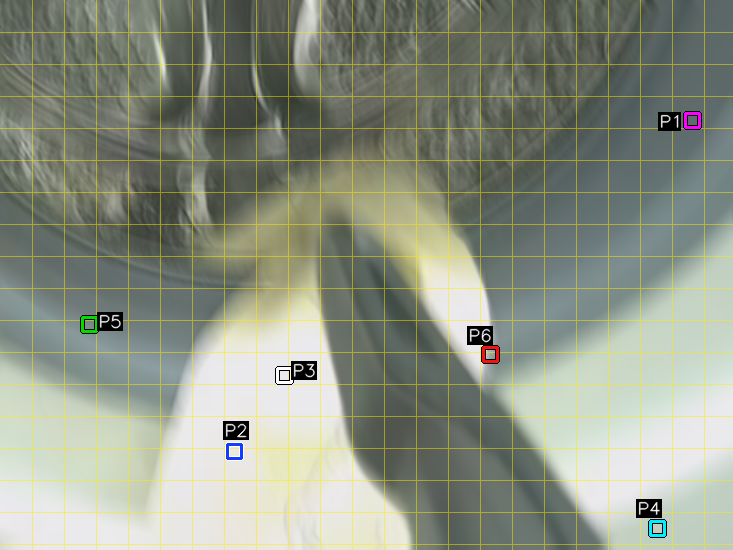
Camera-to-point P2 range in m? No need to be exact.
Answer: 0.35m
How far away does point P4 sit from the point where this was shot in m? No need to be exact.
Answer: 0.41m
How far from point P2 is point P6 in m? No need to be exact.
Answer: 0.10m
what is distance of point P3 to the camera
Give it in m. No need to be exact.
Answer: 0.35m
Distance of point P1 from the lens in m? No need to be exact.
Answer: 0.32m
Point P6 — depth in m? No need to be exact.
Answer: 0.36m
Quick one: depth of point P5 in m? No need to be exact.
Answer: 0.33m
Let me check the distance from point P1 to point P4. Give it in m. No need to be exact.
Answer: 0.18m
